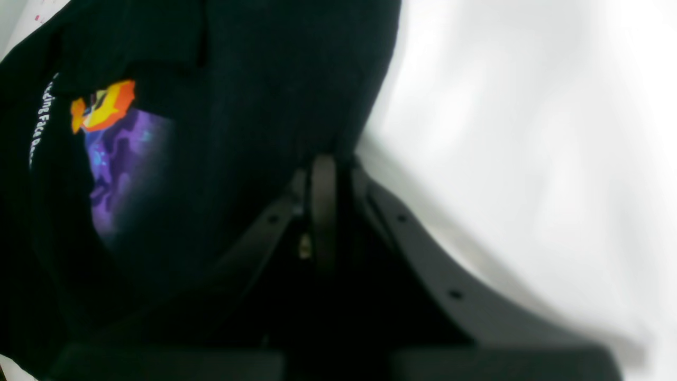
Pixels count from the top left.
the point at (x=676, y=224) camera range: 98 millimetres
3D distance between the point at (x=676, y=224) and the point at (x=675, y=166): 20 millimetres
the point at (x=675, y=166) camera distance: 99 millimetres
the point at (x=671, y=348) distance from viewpoint: 95 millimetres
